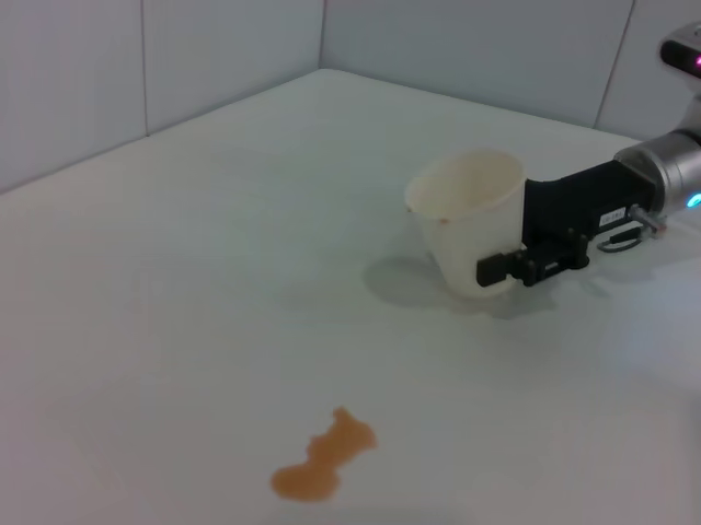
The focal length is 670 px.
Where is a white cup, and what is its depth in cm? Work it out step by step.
Location: (466, 201)
Edges: (425, 240), (523, 211)
Apparent size = √((523 − 425)² + (240 − 211)²) = 102 px
True size ≈ 6.5 cm
Distance from the camera = focal length × true size ÷ apparent size = 670 × 6.5 ÷ 102 = 42.7 cm
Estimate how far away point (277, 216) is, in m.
0.544
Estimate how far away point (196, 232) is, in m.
0.504
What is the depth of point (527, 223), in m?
0.447
